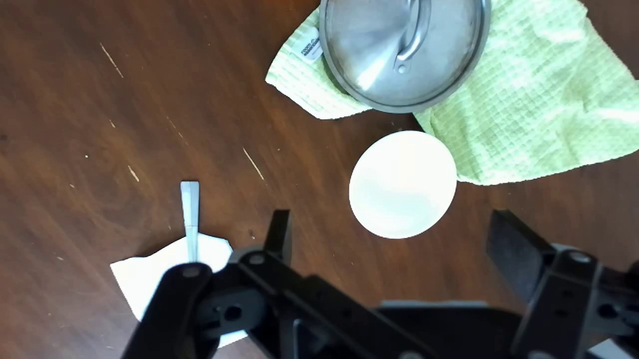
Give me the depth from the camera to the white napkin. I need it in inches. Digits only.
17.4
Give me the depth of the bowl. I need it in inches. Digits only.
18.5
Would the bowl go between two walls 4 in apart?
No
